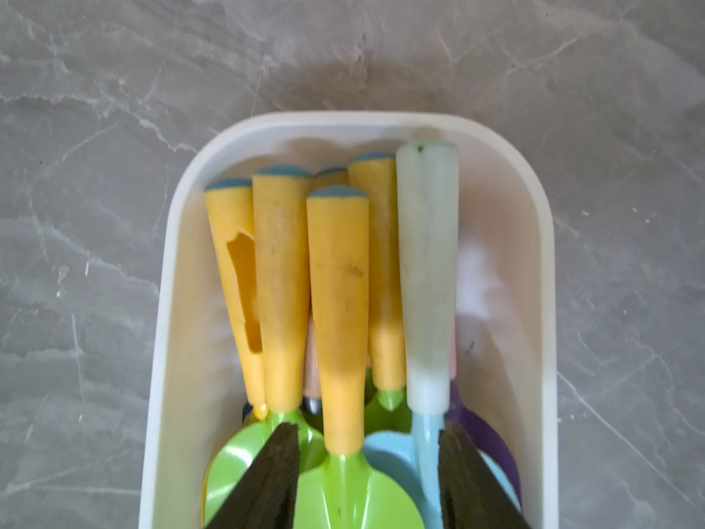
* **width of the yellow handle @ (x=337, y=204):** 2 cm.
